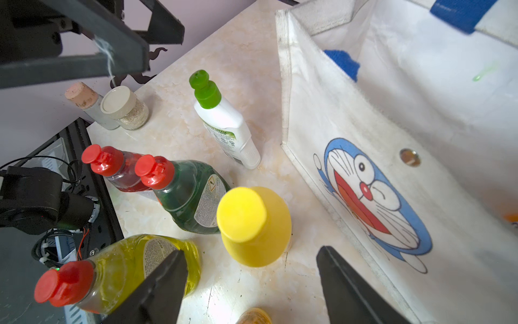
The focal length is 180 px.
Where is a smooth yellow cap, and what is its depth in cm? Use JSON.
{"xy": [241, 208], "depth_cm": 10.0}
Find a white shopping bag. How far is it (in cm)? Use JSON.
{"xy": [429, 107], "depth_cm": 21.4}
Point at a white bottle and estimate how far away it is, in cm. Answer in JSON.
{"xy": [224, 120], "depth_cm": 24.6}
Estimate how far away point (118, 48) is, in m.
0.10
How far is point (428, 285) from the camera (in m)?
0.17
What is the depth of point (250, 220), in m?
0.10
